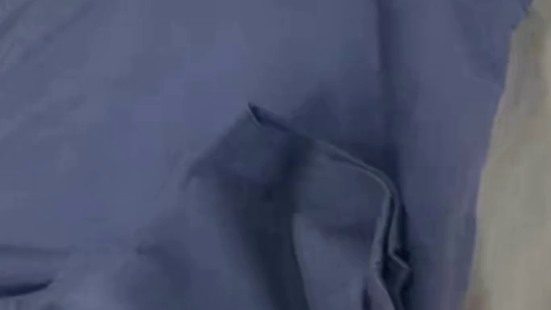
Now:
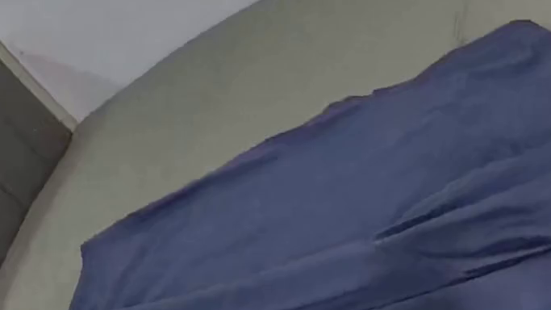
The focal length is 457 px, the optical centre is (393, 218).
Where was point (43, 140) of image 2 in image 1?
out of view
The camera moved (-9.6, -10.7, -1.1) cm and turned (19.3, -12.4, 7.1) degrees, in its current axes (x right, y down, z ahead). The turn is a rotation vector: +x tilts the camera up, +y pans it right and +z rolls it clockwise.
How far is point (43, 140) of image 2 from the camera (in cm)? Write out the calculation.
Match in image 1: out of view, so can't triangulate
Depth by eye ≈ 102.5 cm
